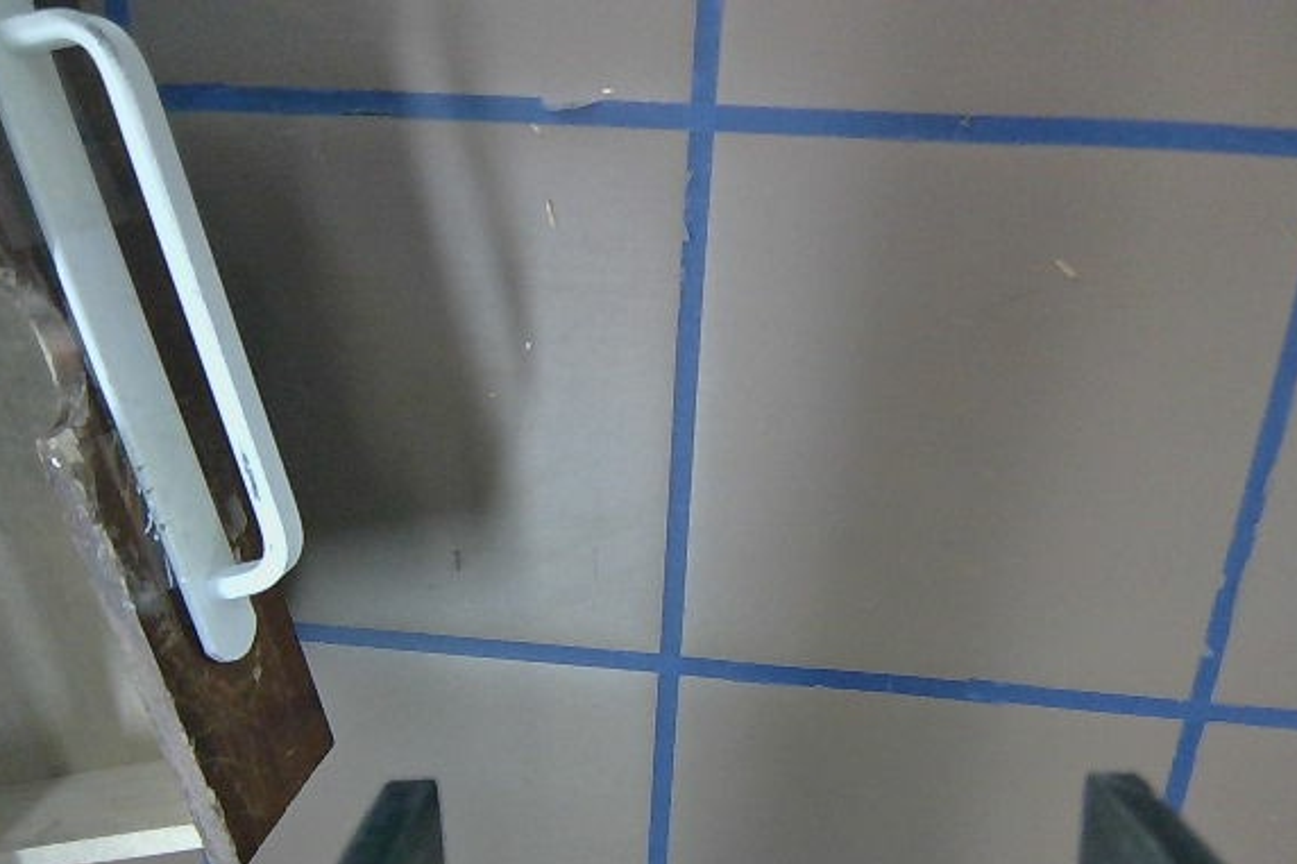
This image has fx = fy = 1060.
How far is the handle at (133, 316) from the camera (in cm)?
28.1
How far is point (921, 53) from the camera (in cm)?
39.2
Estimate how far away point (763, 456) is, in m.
0.454
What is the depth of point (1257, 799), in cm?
48.9
